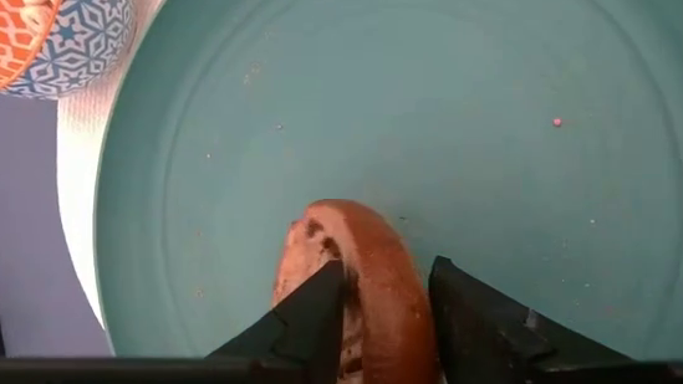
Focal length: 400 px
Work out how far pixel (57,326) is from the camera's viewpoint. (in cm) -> 27.3 cm
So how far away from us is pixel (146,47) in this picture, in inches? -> 7.8 in
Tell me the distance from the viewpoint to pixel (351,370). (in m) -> 0.081 m
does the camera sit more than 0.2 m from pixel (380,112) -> Nope
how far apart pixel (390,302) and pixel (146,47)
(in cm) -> 18.0 cm
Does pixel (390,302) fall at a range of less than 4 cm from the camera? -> Nope
